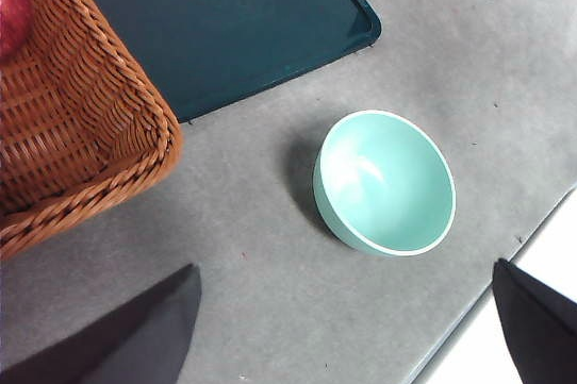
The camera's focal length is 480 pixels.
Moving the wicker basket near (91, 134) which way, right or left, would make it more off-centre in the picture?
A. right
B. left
B
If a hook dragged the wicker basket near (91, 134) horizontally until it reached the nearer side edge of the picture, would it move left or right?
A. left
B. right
A
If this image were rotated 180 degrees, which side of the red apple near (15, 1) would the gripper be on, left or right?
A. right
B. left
B
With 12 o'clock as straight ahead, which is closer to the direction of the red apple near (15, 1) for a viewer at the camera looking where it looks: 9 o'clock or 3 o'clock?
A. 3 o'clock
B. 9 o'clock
B
